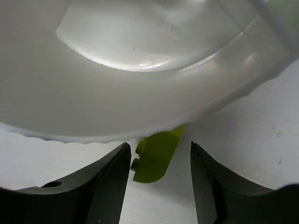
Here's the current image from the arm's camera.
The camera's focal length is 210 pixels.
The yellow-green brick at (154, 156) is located 1.9 centimetres from the end effector's fingertips.
